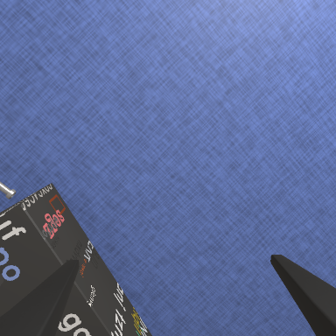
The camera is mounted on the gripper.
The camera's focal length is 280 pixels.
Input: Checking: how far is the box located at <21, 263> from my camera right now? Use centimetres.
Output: about 15.2 centimetres
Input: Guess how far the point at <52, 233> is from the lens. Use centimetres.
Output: about 16.4 centimetres
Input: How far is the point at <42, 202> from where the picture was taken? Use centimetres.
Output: about 17.4 centimetres
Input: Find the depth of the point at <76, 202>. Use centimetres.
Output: about 21.7 centimetres
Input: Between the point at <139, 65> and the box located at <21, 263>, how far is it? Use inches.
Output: about 6.2 inches
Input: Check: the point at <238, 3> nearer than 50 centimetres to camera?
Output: yes
